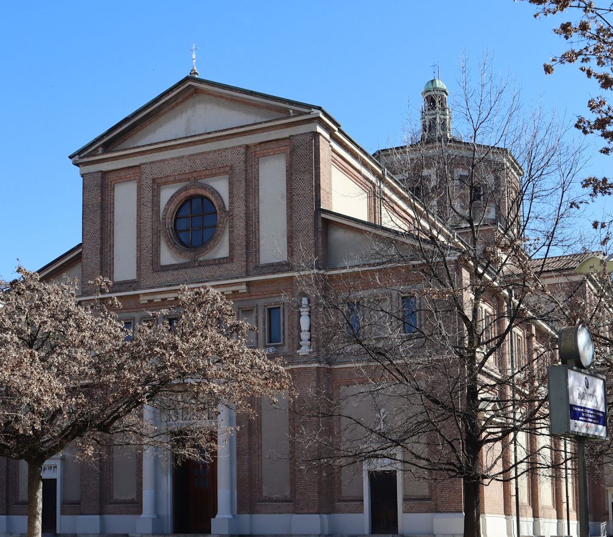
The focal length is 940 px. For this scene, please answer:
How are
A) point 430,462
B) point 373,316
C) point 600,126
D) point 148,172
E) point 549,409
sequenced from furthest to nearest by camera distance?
point 148,172 > point 373,316 > point 430,462 > point 600,126 > point 549,409

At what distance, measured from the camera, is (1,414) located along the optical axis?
17451mm

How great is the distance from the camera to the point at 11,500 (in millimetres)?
38985

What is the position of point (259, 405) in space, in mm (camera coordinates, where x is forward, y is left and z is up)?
(34838, 1745, -5082)

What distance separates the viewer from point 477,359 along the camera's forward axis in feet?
86.4

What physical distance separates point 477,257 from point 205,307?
264 inches

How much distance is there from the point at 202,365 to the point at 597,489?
41829 mm

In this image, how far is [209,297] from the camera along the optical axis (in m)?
21.1

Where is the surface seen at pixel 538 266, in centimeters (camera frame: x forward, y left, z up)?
(2099, -522, 4)

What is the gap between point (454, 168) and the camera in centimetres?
2591

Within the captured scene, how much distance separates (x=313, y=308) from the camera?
34091 mm

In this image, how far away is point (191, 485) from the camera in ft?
121

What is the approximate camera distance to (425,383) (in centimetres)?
2932

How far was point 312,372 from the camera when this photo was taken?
33.7 m

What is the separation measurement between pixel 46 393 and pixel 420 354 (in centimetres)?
1397

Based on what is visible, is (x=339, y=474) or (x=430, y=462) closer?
(x=430, y=462)

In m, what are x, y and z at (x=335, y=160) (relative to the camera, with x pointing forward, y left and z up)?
(37.91, -1.17, 4.33)

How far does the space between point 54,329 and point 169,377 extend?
280 centimetres

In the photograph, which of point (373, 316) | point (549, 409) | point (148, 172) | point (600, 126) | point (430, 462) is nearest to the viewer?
point (549, 409)

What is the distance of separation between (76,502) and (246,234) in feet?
41.5

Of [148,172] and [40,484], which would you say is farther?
[148,172]

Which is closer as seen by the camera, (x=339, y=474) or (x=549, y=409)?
(x=549, y=409)

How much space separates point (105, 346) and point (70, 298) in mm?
1614
